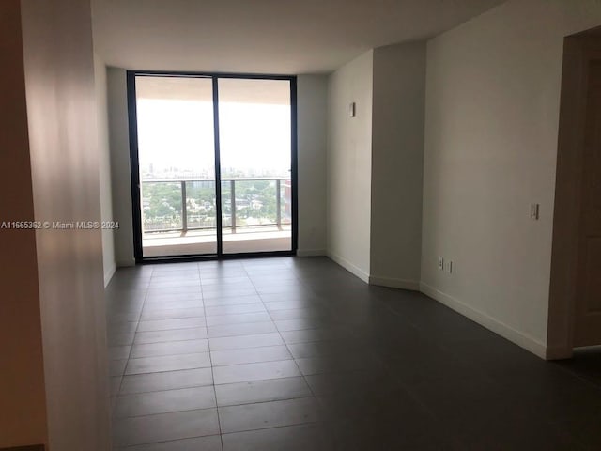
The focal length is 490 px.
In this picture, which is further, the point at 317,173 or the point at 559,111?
the point at 317,173

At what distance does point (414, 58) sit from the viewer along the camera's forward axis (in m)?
5.09

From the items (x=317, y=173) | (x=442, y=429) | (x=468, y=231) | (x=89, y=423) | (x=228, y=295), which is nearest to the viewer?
(x=89, y=423)

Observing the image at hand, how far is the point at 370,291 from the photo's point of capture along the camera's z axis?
5.30 m

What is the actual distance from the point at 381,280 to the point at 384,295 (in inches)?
15.5

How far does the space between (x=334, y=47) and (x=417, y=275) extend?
8.62 feet

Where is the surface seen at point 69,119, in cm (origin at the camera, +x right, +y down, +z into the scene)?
(-62, -28, 130)

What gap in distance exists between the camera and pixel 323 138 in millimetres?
7164

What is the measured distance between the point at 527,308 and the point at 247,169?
183 inches

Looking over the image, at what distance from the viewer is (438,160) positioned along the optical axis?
4.93m

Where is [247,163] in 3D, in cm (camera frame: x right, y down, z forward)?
(-79, -93, 725)

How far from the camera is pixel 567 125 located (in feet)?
10.7

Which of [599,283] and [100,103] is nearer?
[599,283]

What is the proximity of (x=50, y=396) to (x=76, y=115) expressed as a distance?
82cm

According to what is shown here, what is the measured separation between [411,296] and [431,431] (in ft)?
8.65

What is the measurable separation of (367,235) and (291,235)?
2.04m

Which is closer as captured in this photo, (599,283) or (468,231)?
(599,283)

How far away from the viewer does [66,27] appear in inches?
51.5

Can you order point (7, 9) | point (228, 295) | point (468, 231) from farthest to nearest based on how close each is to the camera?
point (228, 295) → point (468, 231) → point (7, 9)

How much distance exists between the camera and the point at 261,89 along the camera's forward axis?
7176 millimetres

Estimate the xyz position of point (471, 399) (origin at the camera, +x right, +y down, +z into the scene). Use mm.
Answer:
(1010, 1026, 2877)

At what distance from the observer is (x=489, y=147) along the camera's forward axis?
405 cm

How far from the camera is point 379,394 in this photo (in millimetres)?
2953
